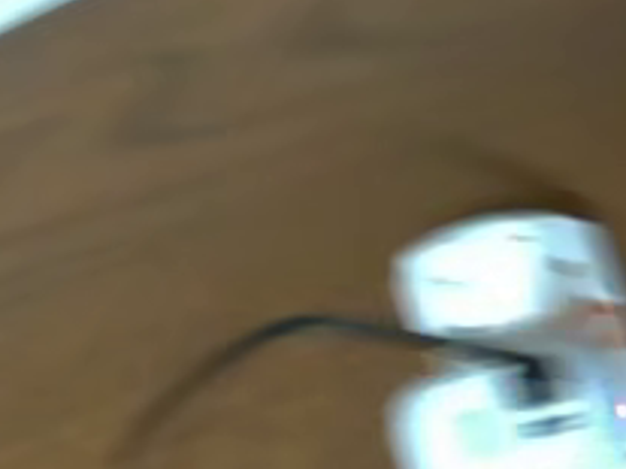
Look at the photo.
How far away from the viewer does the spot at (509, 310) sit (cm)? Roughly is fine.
Around 36 cm
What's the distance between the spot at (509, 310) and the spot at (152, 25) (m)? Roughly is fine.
Around 0.25 m
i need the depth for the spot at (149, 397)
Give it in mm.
Around 429 mm
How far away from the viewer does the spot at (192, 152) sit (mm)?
Around 470 mm
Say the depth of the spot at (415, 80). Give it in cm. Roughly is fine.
Around 45 cm
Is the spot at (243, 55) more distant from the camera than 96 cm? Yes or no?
No
